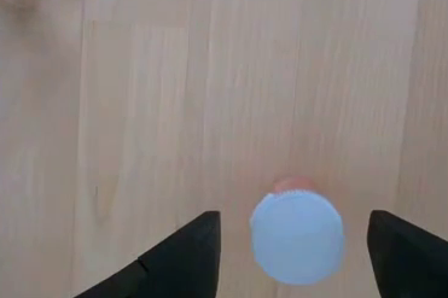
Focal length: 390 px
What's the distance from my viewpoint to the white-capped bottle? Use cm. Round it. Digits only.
11
